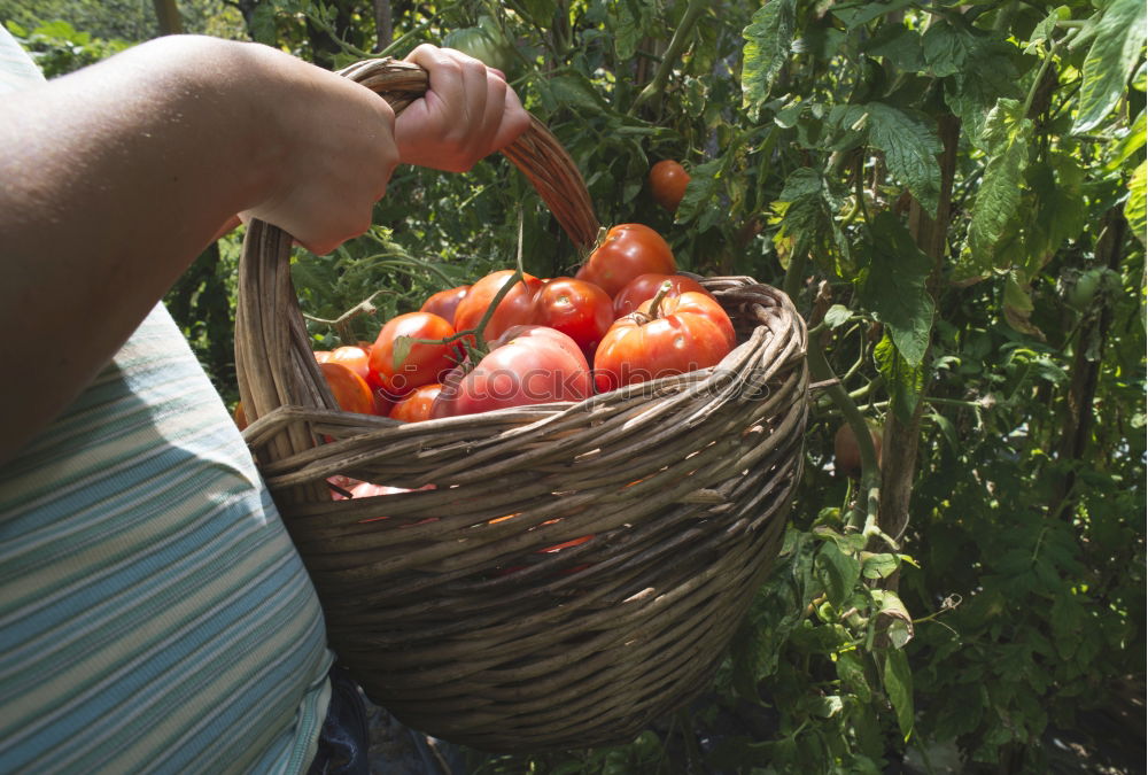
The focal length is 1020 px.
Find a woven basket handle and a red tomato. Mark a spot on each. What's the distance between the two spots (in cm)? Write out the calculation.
Woven basket handle: pixel (277, 299), depth ~ 63.1 cm
Red tomato: pixel (519, 374), depth ~ 71.0 cm
Difference in the image plane ~ 15.3 cm
Depth difference = 71.0 - 63.1 = 7.9 cm
Distance = sqrt(difference in the image plane**2 + depth difference**2) = sqrt(15.3**2 + 7.9**2) = 17.2 cm
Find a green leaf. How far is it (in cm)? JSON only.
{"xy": [995, 188], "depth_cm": 63.6}
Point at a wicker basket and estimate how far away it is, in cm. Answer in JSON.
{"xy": [528, 496], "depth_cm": 60.2}
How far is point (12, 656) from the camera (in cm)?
46.7
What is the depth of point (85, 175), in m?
0.433
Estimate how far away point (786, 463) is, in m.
0.725
